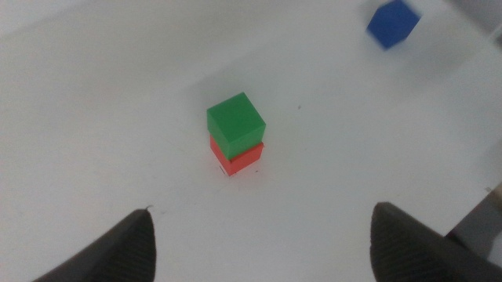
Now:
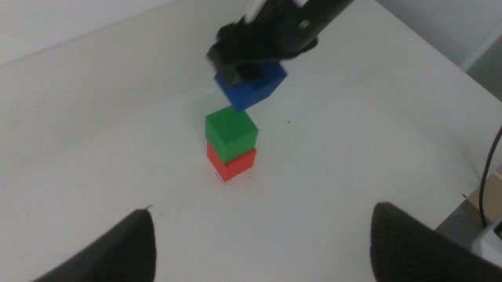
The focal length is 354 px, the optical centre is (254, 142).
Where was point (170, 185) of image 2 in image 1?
[171, 180]
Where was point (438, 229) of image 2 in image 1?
[460, 226]
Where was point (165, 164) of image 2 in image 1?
[165, 157]
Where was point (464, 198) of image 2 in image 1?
[489, 192]
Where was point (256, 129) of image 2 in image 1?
[263, 124]
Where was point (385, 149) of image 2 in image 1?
[404, 137]
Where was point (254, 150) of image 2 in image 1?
[261, 144]
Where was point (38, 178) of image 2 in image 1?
[31, 174]
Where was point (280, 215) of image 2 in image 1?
[289, 212]
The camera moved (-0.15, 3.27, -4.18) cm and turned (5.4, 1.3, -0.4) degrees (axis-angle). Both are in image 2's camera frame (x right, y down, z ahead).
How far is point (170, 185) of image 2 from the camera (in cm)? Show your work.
Match in image 1: (171, 180)
Lens distortion: small
Without the rotation = (171, 180) rotated by (-5.4, -1.3, 0.4) degrees = (161, 214)
Disparity in y = 214 - 185 = 29 px
Pixels from centre = 214 - 142 = 72 px
Depth = (focal length × move down - pixels from centre × move ahead) / disparity = (354 × 3.27 - 72 × (-4.18)) / 29 = (1157.58 - (-300.96)) / 29 = 1458.54 / 29 = 50.3 cm
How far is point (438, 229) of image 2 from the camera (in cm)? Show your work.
Match in image 1: (460, 226)
Lens distortion: small
Without the rotation = (460, 226) rotated by (-5.4, -1.3, 0.4) degrees = (454, 262)
Disparity in y = 262 - 229 = 33 px
Pixels from centre = 262 - 142 = 120 px
Depth = (focal length × move down - pixels from centre × move ahead) / disparity = (354 × 3.27 - 120 × (-4.18)) / 33 = (1157.58 - (-501.6)) / 33 = 1659.18 / 33 = 50.3 cm
